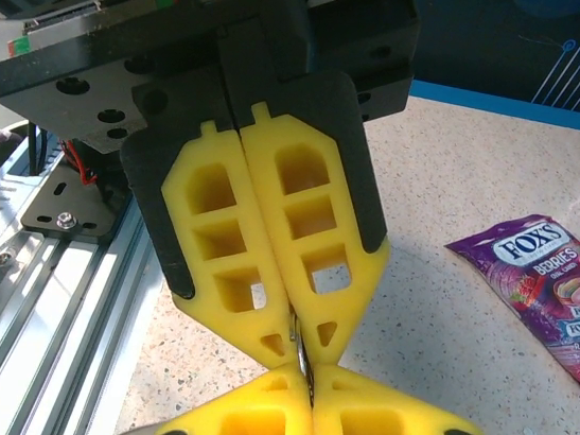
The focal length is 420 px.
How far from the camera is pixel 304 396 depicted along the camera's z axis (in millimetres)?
73

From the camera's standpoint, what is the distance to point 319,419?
0.065 meters

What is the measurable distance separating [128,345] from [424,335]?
0.223m

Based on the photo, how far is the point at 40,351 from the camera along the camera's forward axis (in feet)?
0.904

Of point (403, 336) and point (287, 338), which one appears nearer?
point (287, 338)

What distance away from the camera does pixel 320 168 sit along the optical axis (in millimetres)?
95

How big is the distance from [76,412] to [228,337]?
217mm

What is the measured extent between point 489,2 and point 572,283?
42.1 cm

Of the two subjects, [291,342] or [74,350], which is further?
[74,350]

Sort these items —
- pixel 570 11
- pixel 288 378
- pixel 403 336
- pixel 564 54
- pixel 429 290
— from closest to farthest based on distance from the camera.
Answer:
pixel 288 378
pixel 403 336
pixel 429 290
pixel 570 11
pixel 564 54

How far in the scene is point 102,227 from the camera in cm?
34.1

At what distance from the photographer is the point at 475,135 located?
555mm

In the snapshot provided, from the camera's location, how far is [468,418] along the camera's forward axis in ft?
0.934

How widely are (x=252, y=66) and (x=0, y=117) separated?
44.5cm

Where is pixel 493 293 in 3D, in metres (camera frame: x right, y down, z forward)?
(0.186, 0.069, 0.369)

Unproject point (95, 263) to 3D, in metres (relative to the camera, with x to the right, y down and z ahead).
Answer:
(-0.151, 0.036, 0.328)

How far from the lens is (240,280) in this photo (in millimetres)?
101

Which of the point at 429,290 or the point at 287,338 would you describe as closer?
the point at 287,338

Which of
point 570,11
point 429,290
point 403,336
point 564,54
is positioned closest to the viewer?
point 403,336

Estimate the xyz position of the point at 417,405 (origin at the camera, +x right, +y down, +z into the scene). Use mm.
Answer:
(22, 32, 69)

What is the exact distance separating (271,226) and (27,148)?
0.401m

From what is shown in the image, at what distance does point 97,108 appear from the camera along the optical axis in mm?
106

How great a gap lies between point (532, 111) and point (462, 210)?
0.335 m
